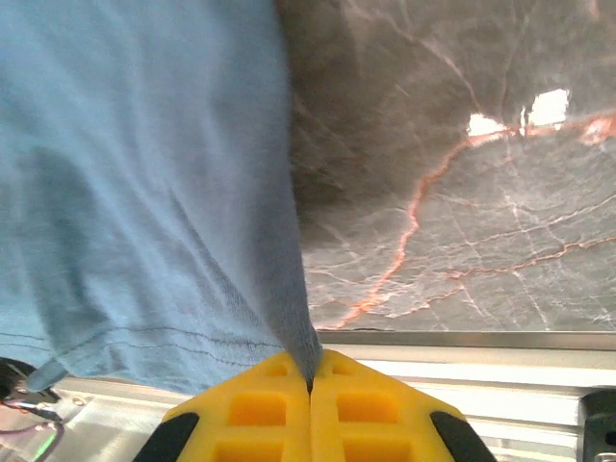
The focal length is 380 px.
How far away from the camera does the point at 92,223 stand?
160 mm

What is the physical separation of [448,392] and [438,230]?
98mm

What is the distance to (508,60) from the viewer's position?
0.086 metres

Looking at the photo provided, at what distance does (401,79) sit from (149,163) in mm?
87

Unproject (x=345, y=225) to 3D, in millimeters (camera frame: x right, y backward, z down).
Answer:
(11, -131, -1)

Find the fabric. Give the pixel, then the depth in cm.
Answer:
(145,192), 14.0 cm

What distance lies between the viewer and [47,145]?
0.143m

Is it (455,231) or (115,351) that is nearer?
(455,231)

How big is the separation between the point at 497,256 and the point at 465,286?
0.056 ft

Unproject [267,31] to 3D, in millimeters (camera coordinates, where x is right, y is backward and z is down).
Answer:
(-11, -94, -49)

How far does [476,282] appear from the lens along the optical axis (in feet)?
0.423

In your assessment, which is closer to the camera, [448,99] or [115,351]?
[448,99]

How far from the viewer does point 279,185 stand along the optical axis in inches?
4.56

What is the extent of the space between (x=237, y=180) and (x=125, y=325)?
0.120 metres

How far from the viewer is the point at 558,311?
12.6 cm

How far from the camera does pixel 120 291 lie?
0.581 feet

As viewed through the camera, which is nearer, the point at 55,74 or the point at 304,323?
the point at 304,323

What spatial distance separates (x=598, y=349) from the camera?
0.445 ft
